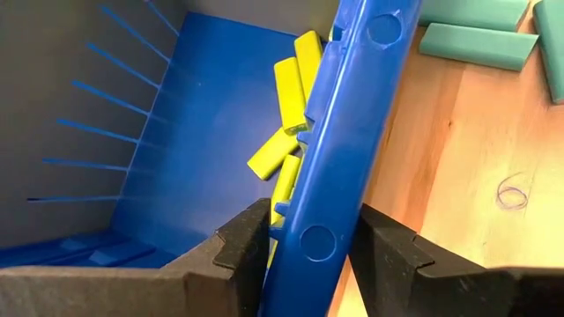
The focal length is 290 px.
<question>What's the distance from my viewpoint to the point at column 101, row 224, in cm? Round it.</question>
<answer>28 centimeters or so.</answer>
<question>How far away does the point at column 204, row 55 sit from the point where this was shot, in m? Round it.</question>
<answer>0.29 meters or so.</answer>
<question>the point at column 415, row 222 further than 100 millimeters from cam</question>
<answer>Yes</answer>
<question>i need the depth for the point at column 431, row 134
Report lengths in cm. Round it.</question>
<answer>22 centimeters from the camera.</answer>
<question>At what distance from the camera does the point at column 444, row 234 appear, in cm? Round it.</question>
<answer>About 21 centimeters.</answer>
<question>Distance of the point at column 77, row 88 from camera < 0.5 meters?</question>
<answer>Yes</answer>
